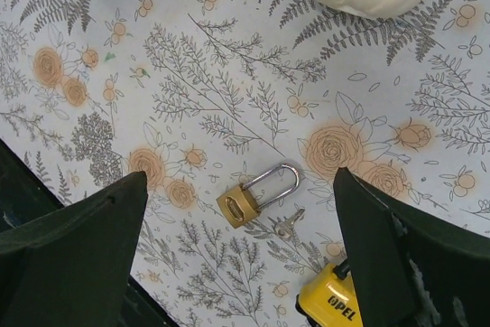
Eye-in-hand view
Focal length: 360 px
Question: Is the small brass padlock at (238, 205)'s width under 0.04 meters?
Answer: yes

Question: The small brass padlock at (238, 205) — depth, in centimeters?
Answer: roughly 28.8 centimeters

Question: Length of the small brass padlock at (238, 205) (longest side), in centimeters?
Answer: roughly 7.1 centimeters

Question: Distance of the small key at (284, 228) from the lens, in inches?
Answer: roughly 11.3 inches

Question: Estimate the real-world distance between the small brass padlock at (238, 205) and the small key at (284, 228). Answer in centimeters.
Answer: roughly 4.2 centimeters

